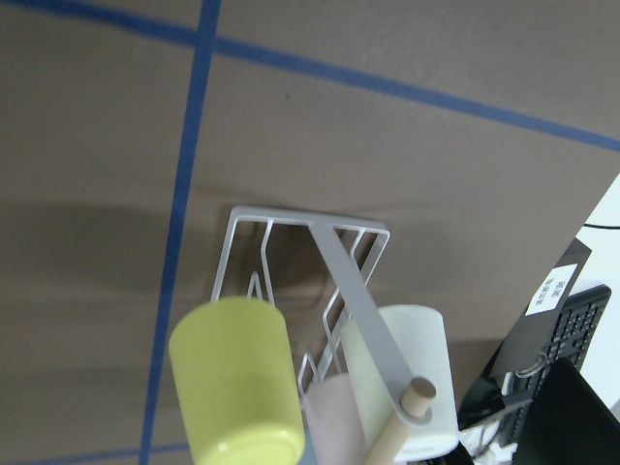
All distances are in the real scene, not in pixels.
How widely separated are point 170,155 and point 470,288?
1.079 feet

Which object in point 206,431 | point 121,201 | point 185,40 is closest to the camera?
point 206,431

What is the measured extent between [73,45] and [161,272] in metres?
0.166

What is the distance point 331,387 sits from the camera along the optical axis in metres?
0.334

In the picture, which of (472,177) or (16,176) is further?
(472,177)

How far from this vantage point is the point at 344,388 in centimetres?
32.9

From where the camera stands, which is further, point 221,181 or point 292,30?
point 221,181

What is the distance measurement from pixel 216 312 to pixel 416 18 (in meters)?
0.219

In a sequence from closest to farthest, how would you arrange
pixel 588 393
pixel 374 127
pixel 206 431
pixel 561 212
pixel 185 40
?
pixel 206 431, pixel 185 40, pixel 374 127, pixel 561 212, pixel 588 393

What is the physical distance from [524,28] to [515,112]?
64mm

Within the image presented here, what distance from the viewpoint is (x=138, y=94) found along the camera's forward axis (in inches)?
10.27

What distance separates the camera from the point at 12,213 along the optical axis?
0.279 meters

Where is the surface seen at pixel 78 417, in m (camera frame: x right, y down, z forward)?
(-0.209, 0.167, 0.402)

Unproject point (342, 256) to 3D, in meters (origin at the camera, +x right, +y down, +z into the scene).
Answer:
(0.022, 0.018, 0.314)

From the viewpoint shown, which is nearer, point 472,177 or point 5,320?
point 5,320

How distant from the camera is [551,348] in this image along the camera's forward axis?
0.767 meters

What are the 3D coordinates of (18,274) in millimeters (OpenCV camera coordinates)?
(-199, 30, 305)

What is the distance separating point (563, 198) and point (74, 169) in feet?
1.358

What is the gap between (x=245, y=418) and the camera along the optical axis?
21.9cm

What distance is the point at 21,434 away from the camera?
1.291 feet

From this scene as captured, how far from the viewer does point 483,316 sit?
502 mm

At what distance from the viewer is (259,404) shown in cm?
22.6

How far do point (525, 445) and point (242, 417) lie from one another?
595 mm
